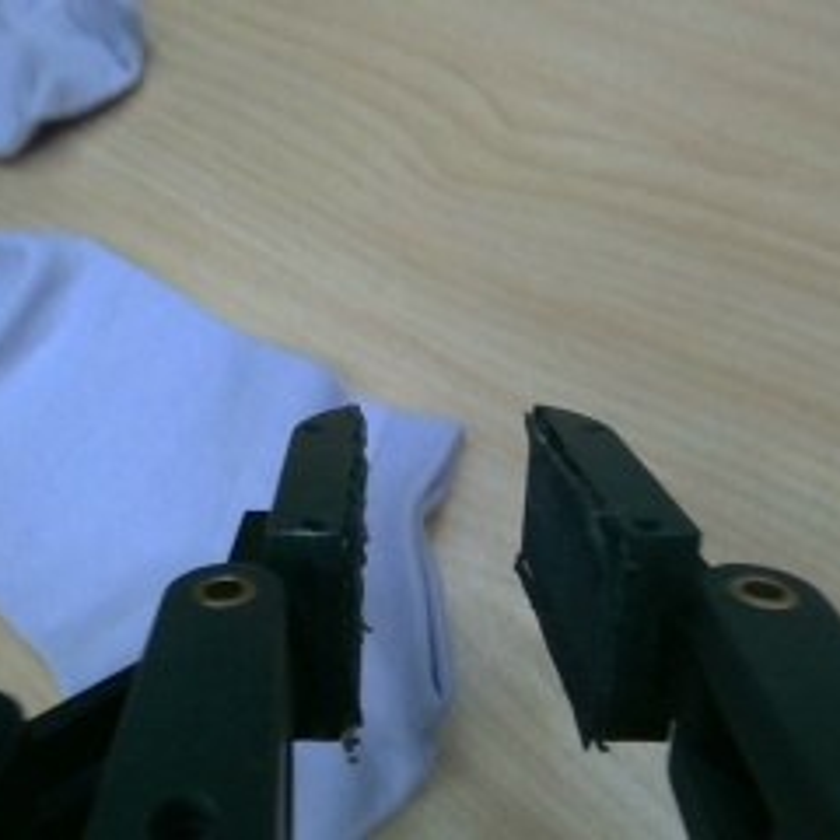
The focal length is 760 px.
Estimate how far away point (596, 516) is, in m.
0.076
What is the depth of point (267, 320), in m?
0.188
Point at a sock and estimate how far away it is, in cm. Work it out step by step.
Location: (64, 418)
Edges: (60, 686), (239, 333)
Size in pixels = sqrt((239 - 60)^2 + (686 - 333)^2) = 396 px
Real size: about 8.6 cm
Distance = focal length * real size / size in pixels = 760 * 8.6 / 396 = 16.5 cm
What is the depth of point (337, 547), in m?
0.075
